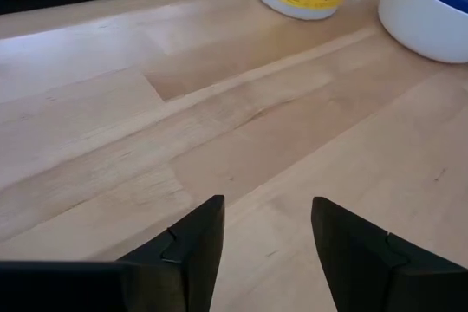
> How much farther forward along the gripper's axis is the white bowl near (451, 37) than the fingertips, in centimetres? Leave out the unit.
21.9
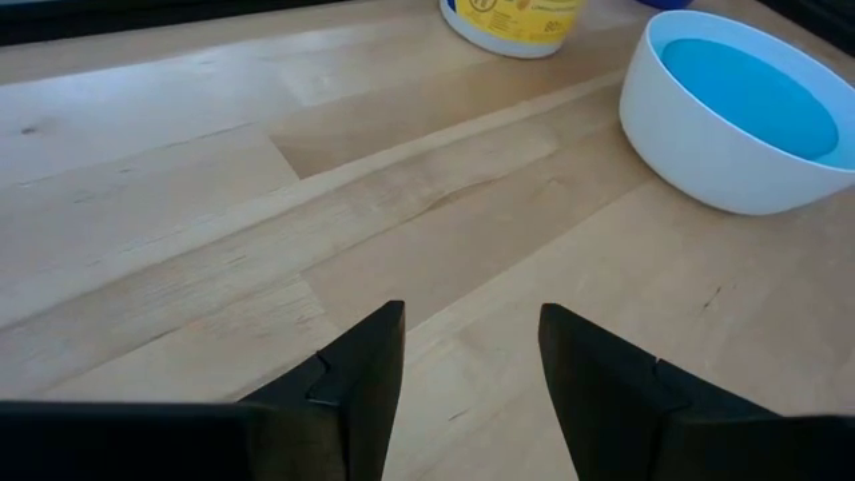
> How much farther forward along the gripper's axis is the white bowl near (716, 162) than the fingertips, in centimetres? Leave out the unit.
14.0
